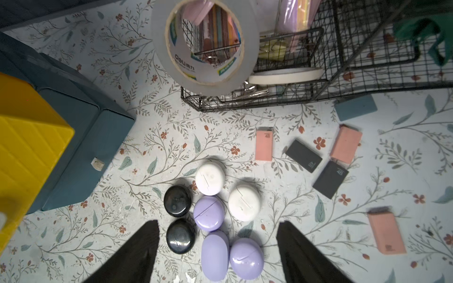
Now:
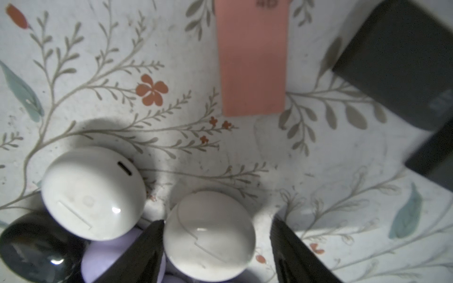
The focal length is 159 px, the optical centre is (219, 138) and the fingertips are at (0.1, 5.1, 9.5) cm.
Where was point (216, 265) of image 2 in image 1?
[247, 209]
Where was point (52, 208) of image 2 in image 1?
[198, 177]
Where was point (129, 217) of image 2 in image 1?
[220, 187]
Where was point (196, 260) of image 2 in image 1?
[240, 205]
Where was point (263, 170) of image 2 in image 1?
[266, 181]
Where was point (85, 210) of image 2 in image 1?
[209, 179]
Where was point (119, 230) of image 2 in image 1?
[216, 191]
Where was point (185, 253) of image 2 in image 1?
[236, 201]
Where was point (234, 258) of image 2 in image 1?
[254, 207]
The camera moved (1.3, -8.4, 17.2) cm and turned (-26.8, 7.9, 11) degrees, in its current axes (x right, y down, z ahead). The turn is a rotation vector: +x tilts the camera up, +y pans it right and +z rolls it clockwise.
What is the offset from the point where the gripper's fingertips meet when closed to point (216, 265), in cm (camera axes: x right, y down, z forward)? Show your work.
Same point in image 1: (247, 209)
Lens distortion: small
Corrected for the turn = (247, 209) rotated by (26.8, -7.9, -11) degrees = (228, 126)
Disparity in y = 126 − 265 = -139 px
Pixels from centre = 126 − 138 = -12 px
Depth = (focal length × move down − pixels from centre × move ahead) / disparity = (159 × (-8.4) − (-12) × 17.2) / (-139) = (-1335.6 − (-206.4)) / (-139) = -1129.2 / (-139) = 8.1 cm
Right of the camera ≈ -0.1 cm
Down from the camera ≈ 6.0 cm
From the fingertips = (right, down, depth) − fingertips = (-0.1, 6.0, 8.1) − (0.1, 5.1, 9.5) = (-0.2, 0.9, -1.4) cm
Between the fingers? yes
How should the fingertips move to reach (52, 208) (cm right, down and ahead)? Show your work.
Same point in image 1: (198, 177)
Lens distortion: small
Corrected for the turn = (198, 177) rotated by (26.8, -7.9, -11) degrees = (176, 107)
Disparity in x = 176 − 52 = 124 px
Pixels from centre = 176 − 219 = -43 px
Depth = (focal length × move right − pixels from centre × move ahead) / disparity = (159 × 1.3 − (-43) × 17.2) / 124 = (206.7 − (-739.6)) / 124 = 946.3 / 124 = 7.6 cm
Right of the camera ≈ -8.1 cm
Down from the camera ≈ 3.2 cm
From the fingertips = (right, down, depth) − fingertips = (-8.1, 3.2, 7.6) − (0.1, 5.1, 9.5) = (-8.2, -1.9, -1.9) cm
Between the fingers? no
